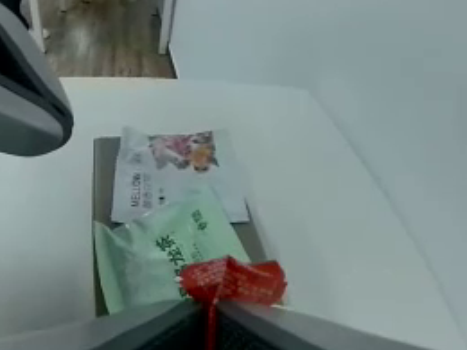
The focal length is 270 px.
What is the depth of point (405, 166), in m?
0.338
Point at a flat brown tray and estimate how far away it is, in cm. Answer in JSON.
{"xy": [99, 182], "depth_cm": 19.1}
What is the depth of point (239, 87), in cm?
46.2
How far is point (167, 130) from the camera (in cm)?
35.1
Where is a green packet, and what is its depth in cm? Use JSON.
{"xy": [158, 248], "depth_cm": 16.2}
